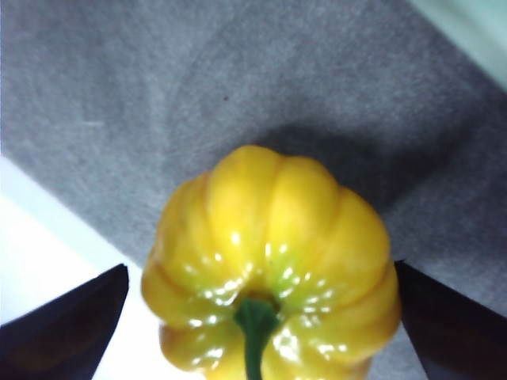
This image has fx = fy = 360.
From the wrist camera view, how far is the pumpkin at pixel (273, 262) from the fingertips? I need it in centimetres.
3.4 cm

